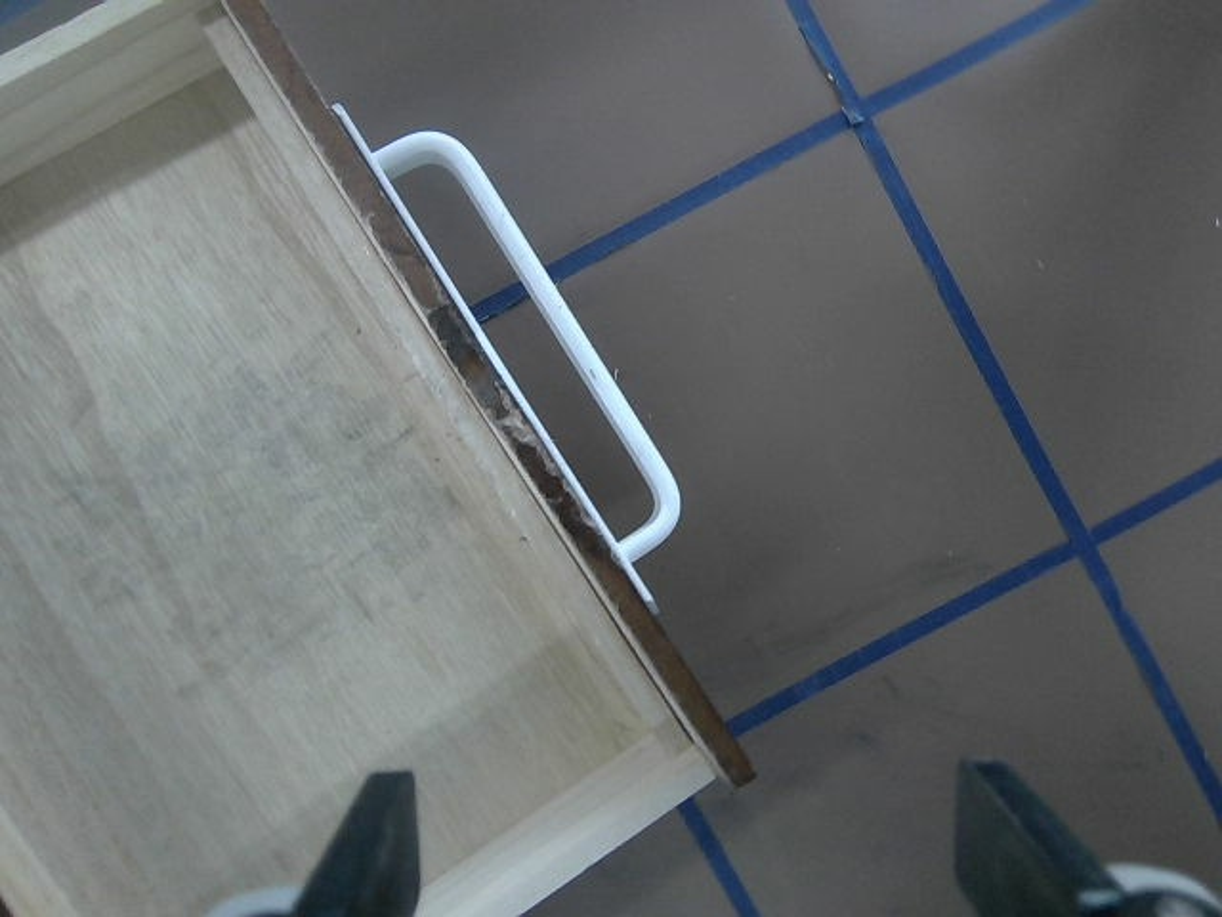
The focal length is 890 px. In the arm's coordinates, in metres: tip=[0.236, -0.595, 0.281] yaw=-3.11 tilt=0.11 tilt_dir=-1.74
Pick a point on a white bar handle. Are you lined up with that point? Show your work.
White bar handle: at (426, 148)
Spot straight below the gripper: (649, 652)
Offset right in the image ≈ -0.070 m
Offset up in the image ≈ 0.165 m
Image right, in the arm's axes = (cos(yaw), sin(yaw)) = (cos(-3.11), sin(-3.11)) = (-1.000, -0.032)
Image up, in the arm's axes = (-sin(yaw), cos(yaw)) = (0.032, -1.000)
Move = offset right · image right + offset up · image up = -0.070 · (-1.000, -0.032) + 0.165 · (0.032, -1.000) = (0.075, -0.163) m
New position = tip + move = (0.236, -0.595) + (0.075, -0.163) = (0.311, -0.758) m
Length of the move = √(0.075² + (-0.163)²) = 0.179 m
Lined up (within 0.02 m)? 0.179 ≥ 0.02, so no
